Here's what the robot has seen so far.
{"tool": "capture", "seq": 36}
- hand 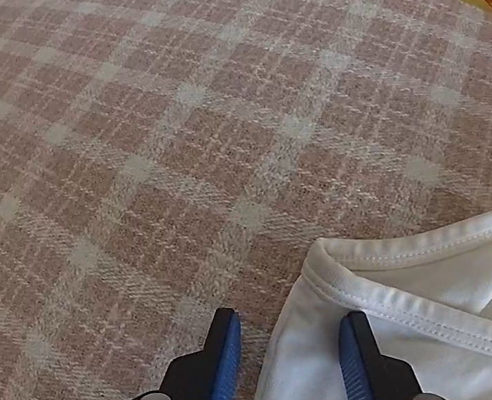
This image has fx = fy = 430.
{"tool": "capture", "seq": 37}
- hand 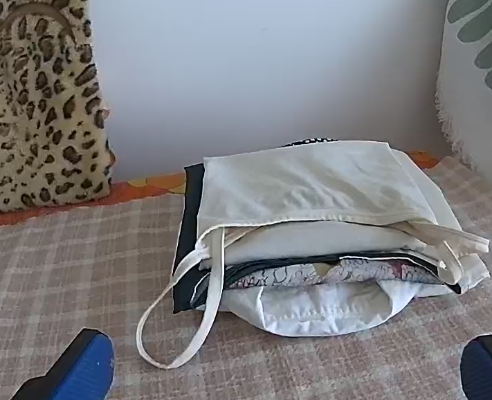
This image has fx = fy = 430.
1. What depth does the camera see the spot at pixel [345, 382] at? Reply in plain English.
I'd say 27.9 centimeters.
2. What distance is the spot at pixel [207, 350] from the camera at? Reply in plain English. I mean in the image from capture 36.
The spot at pixel [207, 350] sits about 10.0 centimeters away.
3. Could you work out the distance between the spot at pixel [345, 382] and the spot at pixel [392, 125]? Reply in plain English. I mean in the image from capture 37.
Approximately 50.3 centimeters.
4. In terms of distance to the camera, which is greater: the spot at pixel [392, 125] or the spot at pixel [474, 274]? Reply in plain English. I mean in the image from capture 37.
The spot at pixel [392, 125], I'd say.
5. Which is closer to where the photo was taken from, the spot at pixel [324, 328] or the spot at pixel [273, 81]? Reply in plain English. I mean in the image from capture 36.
That would be the spot at pixel [324, 328].
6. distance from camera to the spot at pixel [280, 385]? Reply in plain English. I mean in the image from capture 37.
28.1 centimeters.
